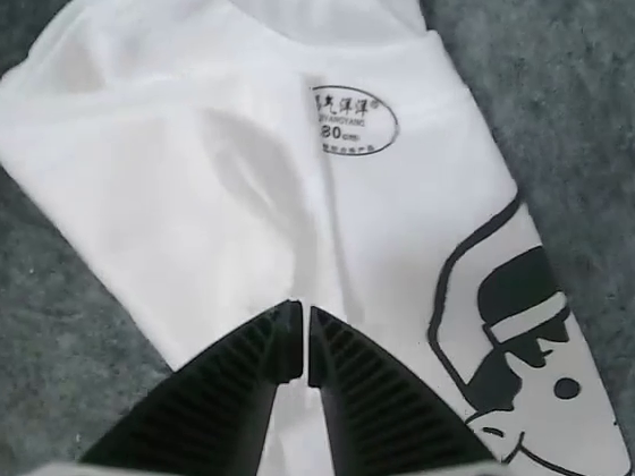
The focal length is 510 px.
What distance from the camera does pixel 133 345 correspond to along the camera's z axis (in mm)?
187

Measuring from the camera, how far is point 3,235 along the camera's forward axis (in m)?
0.172

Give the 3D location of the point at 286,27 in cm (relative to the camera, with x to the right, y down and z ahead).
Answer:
(-0.9, -6.4, 15.6)

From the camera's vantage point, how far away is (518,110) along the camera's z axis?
0.549 feet

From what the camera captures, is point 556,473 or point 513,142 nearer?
point 513,142

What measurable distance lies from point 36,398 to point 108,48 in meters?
0.128

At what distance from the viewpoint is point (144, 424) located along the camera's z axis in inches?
3.48

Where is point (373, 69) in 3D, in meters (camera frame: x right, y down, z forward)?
(0.018, -0.053, 0.161)

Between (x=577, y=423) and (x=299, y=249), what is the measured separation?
0.141m

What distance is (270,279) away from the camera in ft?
0.549

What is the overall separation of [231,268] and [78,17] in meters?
0.084

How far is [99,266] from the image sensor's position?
172 millimetres

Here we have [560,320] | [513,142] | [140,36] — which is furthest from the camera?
[560,320]

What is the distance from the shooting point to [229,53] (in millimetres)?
155

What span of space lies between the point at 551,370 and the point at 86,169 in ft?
0.595

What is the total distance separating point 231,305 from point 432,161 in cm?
8.3

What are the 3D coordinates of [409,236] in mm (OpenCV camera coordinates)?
(33, -1, 178)

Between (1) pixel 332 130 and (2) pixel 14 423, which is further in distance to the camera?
(2) pixel 14 423

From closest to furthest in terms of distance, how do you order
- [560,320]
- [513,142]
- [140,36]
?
[140,36] < [513,142] < [560,320]

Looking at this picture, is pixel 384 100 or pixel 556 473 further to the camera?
pixel 556 473

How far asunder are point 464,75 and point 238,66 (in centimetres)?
7.2

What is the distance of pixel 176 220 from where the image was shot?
16.2 cm

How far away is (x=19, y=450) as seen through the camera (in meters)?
0.199
